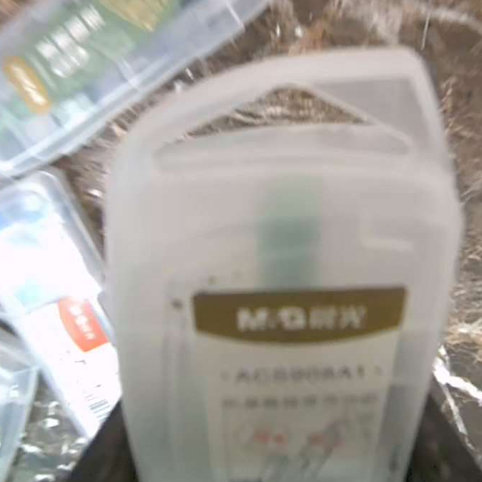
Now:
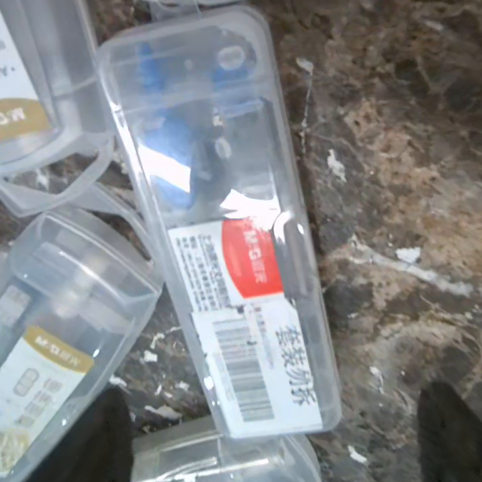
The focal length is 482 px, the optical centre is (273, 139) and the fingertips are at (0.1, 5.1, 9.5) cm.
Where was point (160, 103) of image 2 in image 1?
out of view
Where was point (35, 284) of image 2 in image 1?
out of view
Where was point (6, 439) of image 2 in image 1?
out of view
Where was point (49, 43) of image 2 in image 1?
out of view
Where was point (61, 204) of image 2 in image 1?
out of view
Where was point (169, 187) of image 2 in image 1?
[17, 290]
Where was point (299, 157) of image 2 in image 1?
[105, 249]
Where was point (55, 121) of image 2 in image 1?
out of view
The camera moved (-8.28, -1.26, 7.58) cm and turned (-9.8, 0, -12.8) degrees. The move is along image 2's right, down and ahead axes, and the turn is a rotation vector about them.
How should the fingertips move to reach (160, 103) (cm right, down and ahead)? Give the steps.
In image 1: out of view, so can't triangulate
Depth: about 11.5 cm
Right of the camera = (x - centre x) * depth / focal length = (160 - 273) * 11.5 / 482 = -2.7 cm
Down from the camera = (y - centre y) * depth / focal length = (103 - 139) * 11.5 / 482 = -0.9 cm
Offset = (right, down, depth) - fingertips = (-2.7, -0.9, 11.5) - (0.1, 5.1, 9.5) = (-2.8, -6.0, 2.0) cm
Would the fingertips close on that exact spot? no
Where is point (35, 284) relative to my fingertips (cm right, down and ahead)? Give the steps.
In image 1: out of view, so can't triangulate
Depth: about 13.7 cm
Right of the camera: about -6.8 cm
Down from the camera: about 3.9 cm
Offset = (right, down, depth) - fingertips = (-6.8, 3.9, 13.7) - (0.1, 5.1, 9.5) = (-6.9, -1.2, 4.2) cm
Would the fingertips close on that exact spot? no
